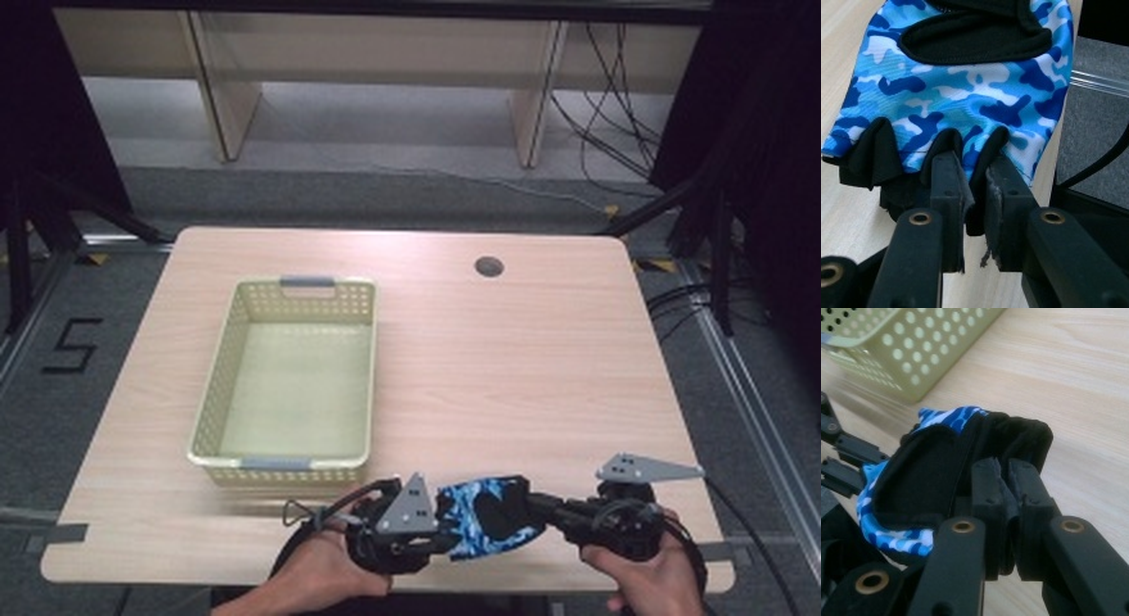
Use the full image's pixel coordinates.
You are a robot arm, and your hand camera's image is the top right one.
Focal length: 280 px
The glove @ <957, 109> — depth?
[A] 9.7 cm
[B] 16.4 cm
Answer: A
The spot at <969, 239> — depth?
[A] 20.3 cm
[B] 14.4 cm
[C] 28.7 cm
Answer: B
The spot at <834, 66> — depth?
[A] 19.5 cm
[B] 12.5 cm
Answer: A
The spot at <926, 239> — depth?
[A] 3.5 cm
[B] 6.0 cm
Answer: B
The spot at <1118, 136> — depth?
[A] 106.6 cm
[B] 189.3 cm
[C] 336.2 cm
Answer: A
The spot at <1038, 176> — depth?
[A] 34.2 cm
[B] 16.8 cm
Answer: B
